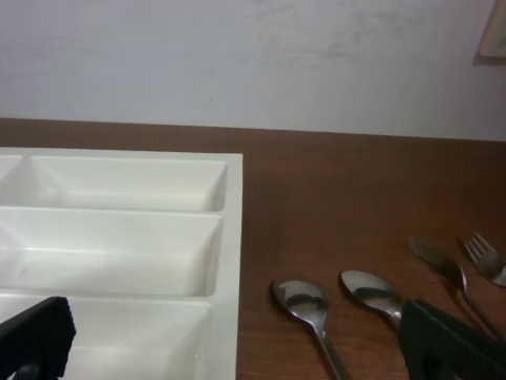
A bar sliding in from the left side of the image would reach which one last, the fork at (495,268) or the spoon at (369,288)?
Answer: the fork
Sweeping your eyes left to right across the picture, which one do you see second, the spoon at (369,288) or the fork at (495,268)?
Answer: the fork
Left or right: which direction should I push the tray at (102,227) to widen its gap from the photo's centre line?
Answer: left
